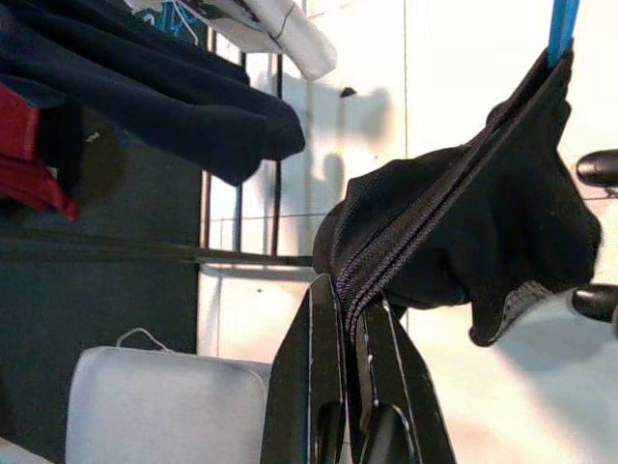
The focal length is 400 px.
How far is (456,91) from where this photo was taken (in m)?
0.85

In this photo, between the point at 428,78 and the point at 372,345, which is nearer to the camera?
the point at 372,345

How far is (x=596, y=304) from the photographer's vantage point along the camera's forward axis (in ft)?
2.18

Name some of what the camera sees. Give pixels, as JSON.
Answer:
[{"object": "black cloth", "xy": [483, 222]}]

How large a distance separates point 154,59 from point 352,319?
0.55 m

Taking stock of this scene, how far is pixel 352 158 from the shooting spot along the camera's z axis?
95.0 cm

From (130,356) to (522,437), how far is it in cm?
80.5

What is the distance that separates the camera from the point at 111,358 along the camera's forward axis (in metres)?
0.87

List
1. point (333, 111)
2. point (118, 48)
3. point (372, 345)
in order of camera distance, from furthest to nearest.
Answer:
point (333, 111) > point (118, 48) > point (372, 345)

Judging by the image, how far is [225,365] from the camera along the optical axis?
723 millimetres

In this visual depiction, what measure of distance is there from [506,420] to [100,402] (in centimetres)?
83.3

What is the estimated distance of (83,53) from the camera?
1.516ft

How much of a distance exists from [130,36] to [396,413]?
62.2cm

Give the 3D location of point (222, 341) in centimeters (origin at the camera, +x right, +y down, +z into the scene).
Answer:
(-24.6, 31.9, 111.0)

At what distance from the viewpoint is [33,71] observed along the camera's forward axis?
403 millimetres

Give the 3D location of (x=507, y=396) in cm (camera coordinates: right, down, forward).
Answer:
(37.6, 31.8, 73.6)

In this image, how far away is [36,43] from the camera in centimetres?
40.8

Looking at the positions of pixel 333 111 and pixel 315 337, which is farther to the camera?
pixel 333 111
